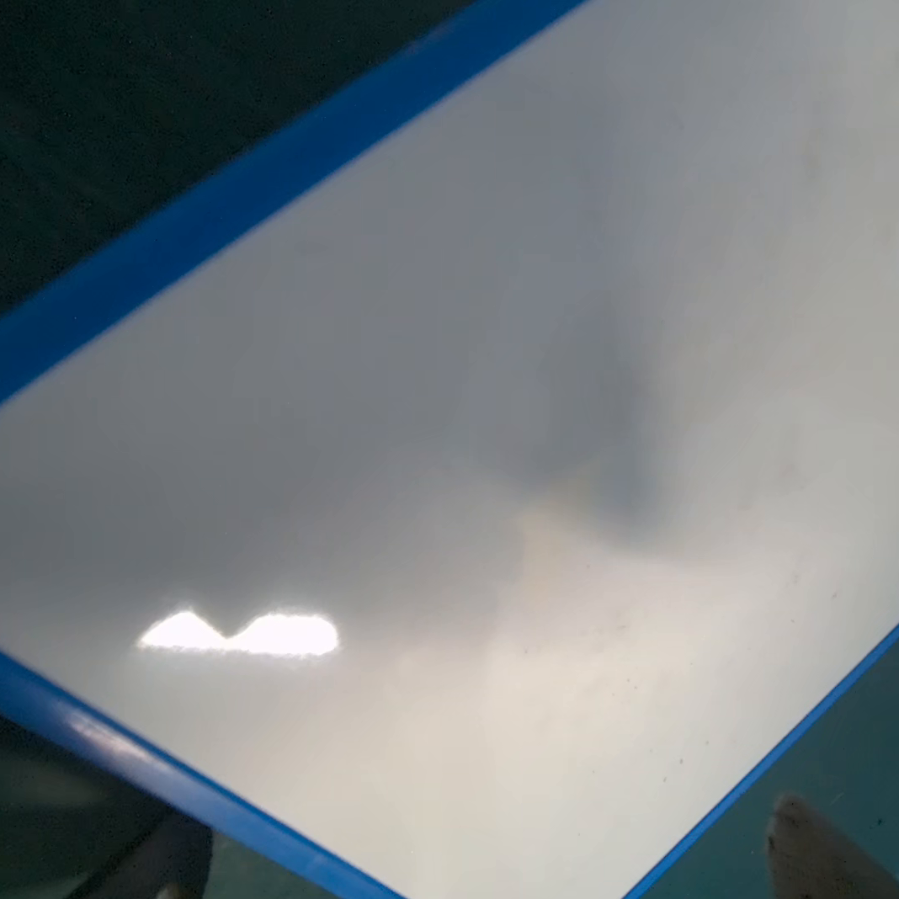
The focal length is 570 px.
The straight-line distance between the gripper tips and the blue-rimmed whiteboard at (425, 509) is 2 inches.
